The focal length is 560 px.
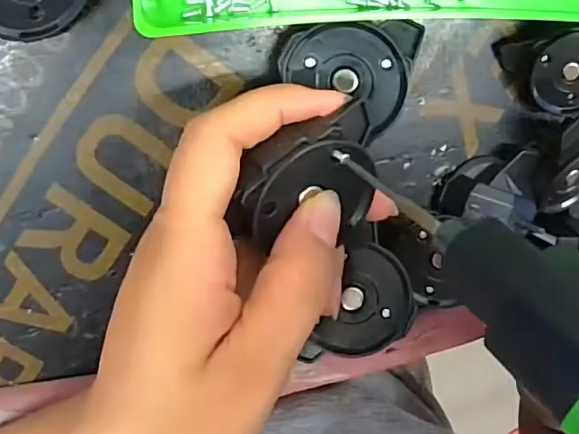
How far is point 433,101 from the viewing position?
220 mm

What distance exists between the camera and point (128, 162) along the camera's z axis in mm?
193

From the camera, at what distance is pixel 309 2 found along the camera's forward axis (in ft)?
0.584

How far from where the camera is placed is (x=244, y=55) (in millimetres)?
193

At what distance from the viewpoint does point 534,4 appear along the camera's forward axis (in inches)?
8.08

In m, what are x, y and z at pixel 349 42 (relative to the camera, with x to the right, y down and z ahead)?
(0.021, -0.060, 0.182)

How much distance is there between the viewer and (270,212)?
0.546 feet

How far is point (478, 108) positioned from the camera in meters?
0.228

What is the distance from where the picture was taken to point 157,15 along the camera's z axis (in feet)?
0.541

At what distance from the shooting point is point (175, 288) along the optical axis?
0.143 m

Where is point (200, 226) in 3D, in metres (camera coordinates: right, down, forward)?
(-0.023, 0.003, 0.146)
